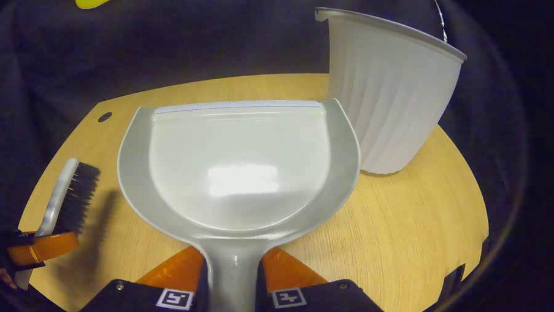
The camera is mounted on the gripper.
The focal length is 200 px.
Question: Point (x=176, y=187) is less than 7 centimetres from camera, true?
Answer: no

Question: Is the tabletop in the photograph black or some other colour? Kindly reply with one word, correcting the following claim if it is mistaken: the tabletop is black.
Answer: Tan

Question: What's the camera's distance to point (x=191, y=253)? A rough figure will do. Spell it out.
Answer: eleven centimetres

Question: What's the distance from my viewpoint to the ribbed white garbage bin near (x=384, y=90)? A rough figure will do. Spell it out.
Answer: sixteen centimetres

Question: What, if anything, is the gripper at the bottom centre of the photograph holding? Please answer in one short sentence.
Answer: The gripper is holding a pale dustpan by its handle.

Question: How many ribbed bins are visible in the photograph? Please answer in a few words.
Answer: One ribbed bin.

